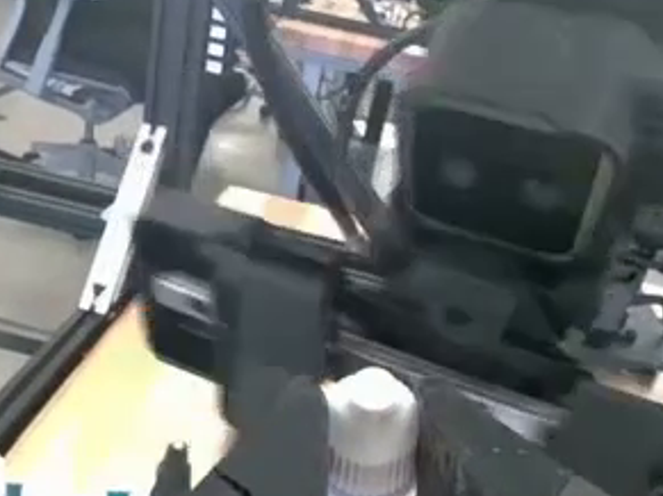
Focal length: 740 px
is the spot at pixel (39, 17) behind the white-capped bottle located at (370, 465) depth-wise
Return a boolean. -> True
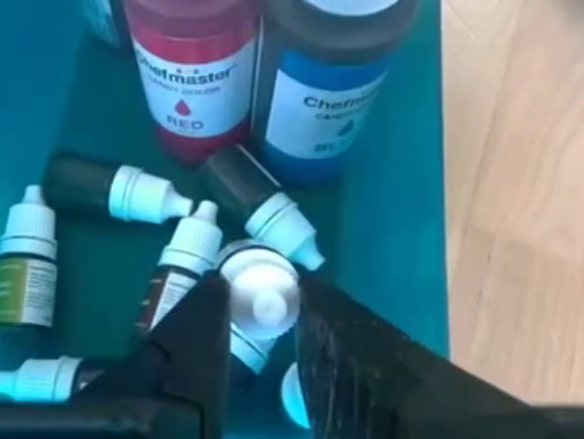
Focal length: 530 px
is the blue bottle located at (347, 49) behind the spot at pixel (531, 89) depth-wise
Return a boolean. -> False
